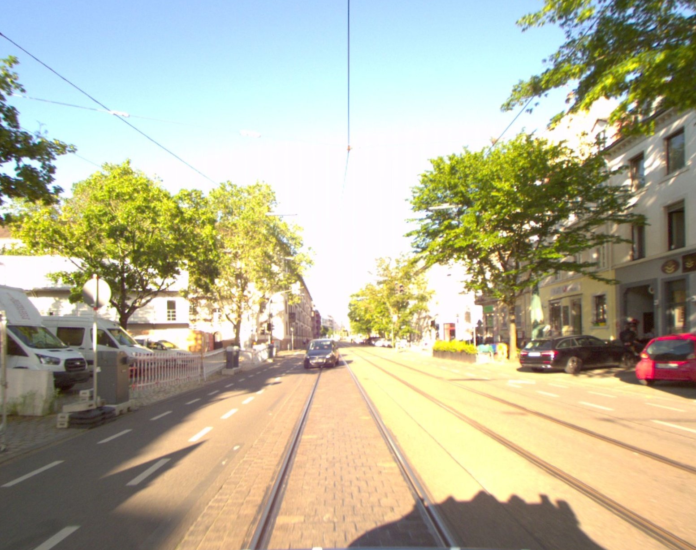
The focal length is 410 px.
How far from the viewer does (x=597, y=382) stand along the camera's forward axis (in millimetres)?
14601

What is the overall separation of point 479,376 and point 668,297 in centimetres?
884

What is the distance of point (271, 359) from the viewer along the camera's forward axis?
31.9 m

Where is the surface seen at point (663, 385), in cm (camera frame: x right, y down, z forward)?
(838, 301, 1127)

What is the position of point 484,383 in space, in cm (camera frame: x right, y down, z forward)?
(487, 396, 1475)

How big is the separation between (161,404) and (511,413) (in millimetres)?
8981

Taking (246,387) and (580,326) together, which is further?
(580,326)

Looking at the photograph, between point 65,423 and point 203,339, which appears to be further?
point 203,339

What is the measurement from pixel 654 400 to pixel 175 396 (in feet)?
44.1

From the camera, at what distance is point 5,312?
1089cm

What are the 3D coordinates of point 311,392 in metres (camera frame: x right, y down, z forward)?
(-1.18, 3.69, 12.40)

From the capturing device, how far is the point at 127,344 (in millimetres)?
16586

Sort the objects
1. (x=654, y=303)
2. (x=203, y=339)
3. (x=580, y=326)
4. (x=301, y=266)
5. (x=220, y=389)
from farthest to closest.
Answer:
(x=301, y=266) → (x=203, y=339) → (x=580, y=326) → (x=654, y=303) → (x=220, y=389)

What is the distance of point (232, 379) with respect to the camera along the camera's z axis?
17.8 metres

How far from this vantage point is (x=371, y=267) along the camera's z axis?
186 ft

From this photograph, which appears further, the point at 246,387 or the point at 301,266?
the point at 301,266

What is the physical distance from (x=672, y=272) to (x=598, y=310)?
212 inches

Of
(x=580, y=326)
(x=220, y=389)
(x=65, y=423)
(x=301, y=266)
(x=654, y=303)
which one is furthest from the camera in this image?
(x=301, y=266)

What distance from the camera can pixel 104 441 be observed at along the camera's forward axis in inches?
261

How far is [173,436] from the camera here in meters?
6.90

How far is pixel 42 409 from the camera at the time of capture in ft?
26.2

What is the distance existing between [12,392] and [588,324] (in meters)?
26.2

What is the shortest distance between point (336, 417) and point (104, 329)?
12671mm
